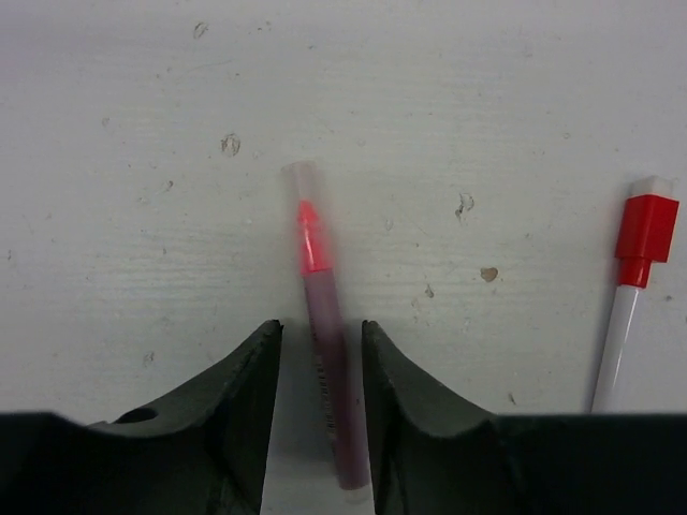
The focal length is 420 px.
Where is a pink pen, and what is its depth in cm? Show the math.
Position in the image: (345, 418)
Edges: (311, 333), (344, 328)
Apparent span = √((344 − 311)² + (333 − 328)²) = 33 px
Physical span ≈ 1.2 cm
Depth = focal length × physical span ÷ apparent span = 420 × 1.2 ÷ 33 = 15.3 cm
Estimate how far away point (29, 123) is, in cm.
15.1
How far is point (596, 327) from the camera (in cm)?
15.6
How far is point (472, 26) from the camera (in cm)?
16.2
